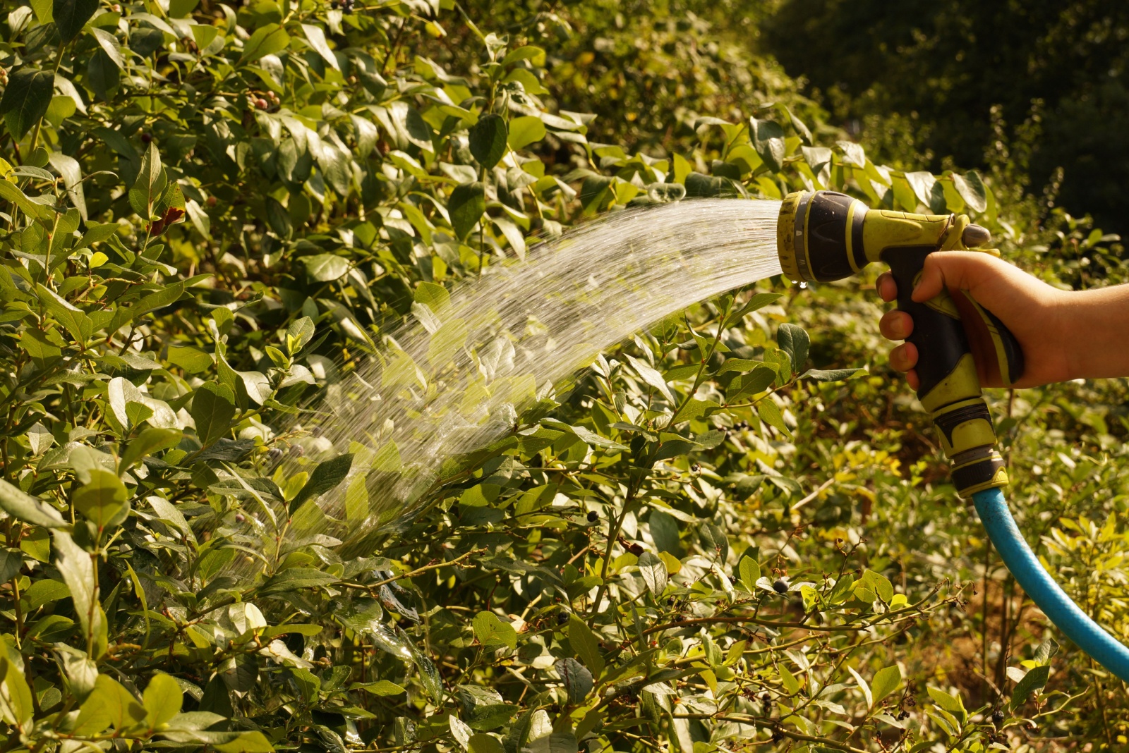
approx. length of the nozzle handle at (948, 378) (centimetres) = 16
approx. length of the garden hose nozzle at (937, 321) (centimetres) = 22
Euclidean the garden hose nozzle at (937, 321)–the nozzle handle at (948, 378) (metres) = 0.04
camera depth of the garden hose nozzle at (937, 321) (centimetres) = 89
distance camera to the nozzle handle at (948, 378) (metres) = 0.89
